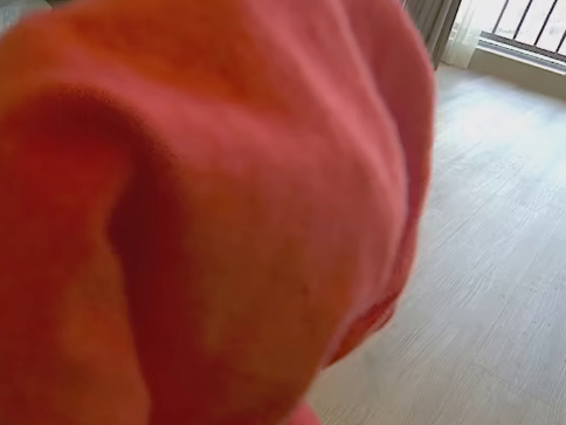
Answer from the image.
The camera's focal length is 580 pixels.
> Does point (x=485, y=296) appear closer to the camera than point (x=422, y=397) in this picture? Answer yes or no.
no
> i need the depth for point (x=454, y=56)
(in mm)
3390 millimetres
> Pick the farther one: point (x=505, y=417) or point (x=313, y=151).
point (x=505, y=417)
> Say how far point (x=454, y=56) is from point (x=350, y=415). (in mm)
2906 millimetres
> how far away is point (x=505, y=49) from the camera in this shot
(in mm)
3437 millimetres
